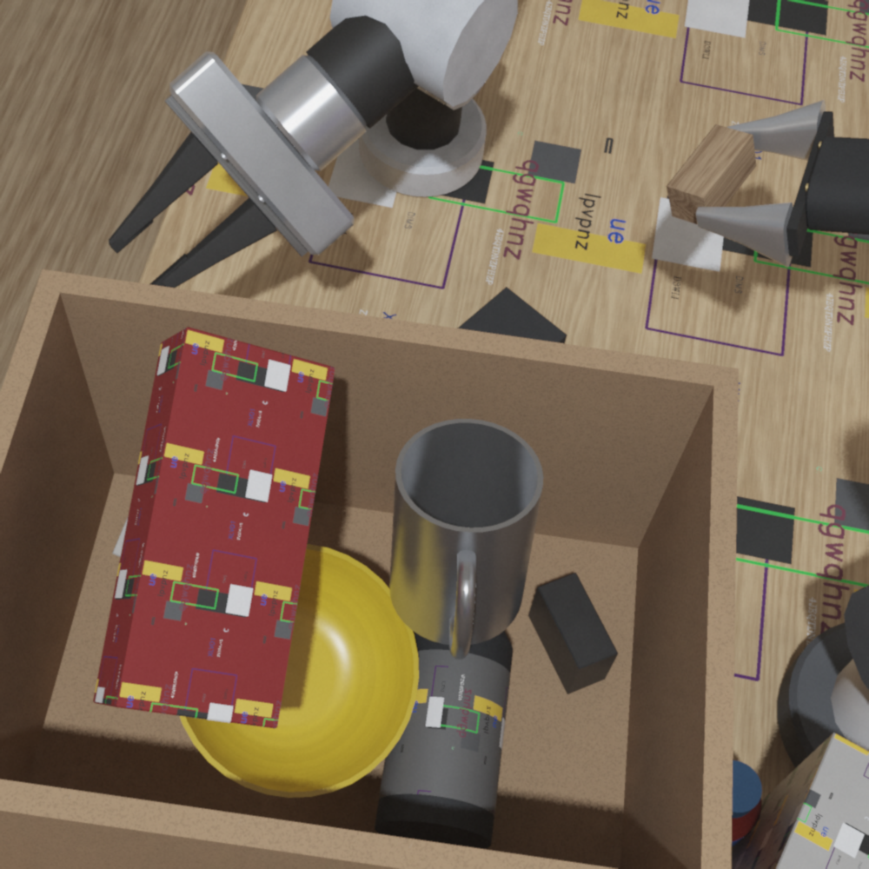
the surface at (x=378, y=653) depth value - 32in.
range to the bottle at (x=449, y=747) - 30in.
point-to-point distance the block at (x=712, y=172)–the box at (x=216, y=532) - 14in.
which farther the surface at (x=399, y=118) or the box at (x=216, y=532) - The surface at (x=399, y=118).
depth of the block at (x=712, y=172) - 31in.
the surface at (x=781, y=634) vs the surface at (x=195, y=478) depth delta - 10in.
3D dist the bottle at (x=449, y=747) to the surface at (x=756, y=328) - 18in.
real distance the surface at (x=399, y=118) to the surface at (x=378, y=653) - 18in.
